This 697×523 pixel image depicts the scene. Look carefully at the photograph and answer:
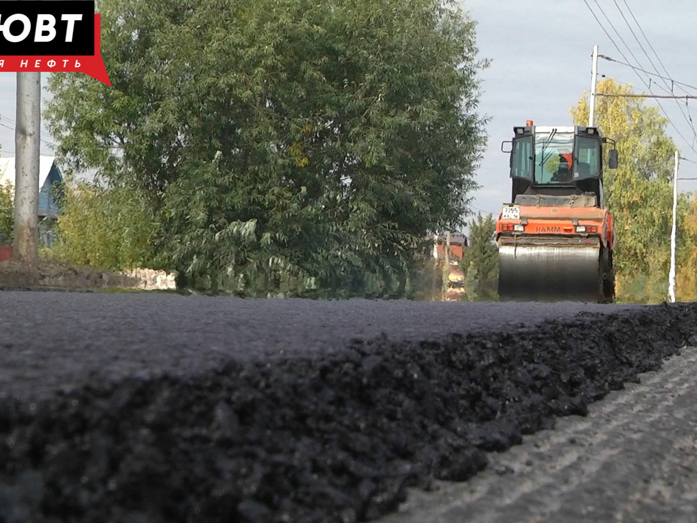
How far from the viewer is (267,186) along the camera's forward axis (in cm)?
2073

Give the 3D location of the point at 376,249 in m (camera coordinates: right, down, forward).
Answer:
(0.63, -0.28, 21.85)

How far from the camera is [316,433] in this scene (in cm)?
222

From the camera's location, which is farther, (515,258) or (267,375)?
(515,258)

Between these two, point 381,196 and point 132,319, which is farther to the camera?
point 381,196

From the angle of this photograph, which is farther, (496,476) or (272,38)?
(272,38)

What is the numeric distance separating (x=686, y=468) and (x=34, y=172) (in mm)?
14653

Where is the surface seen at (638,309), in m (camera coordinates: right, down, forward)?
(2.49, 0.41, 8.27)

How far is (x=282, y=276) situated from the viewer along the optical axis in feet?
68.0

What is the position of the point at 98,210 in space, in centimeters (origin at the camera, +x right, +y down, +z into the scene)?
(-583, -118, 2295)

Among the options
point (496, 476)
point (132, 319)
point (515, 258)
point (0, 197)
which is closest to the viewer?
point (496, 476)

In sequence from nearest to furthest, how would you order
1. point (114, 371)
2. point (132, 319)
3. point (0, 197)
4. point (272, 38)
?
1. point (114, 371)
2. point (132, 319)
3. point (272, 38)
4. point (0, 197)

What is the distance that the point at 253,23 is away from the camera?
20.2 m

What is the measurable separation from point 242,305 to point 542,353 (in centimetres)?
285

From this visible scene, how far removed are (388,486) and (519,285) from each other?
14543 millimetres

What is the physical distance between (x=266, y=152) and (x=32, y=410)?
62.7ft

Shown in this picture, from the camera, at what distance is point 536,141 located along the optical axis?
18087 mm

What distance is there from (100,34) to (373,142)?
6.64 metres

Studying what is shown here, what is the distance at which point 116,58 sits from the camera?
2191 cm

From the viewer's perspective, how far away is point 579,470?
2640 millimetres

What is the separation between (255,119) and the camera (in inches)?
812

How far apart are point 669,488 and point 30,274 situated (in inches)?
496

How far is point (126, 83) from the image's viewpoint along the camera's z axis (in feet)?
73.1
